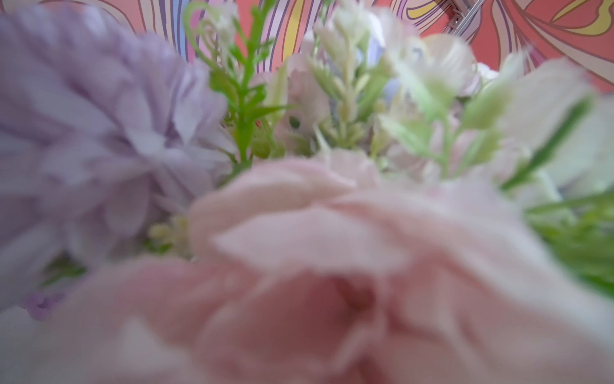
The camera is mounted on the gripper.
Input: Say the depth of the spot at pixel column 135, row 347. Use inches. Digits only.
Output: 1.4
Input: Checking: how far is the spot at pixel column 535, row 18 from my camera right now, in inches? Digits only.
Output: 19.4
Input: Tell me how far into the scene the spot at pixel column 163, row 34 sits, measured from the camera. Use inches. Digits only.
Output: 12.8
Input: Camera-to-spot at pixel column 559, row 39 range, in inches? Digits only.
Output: 18.4
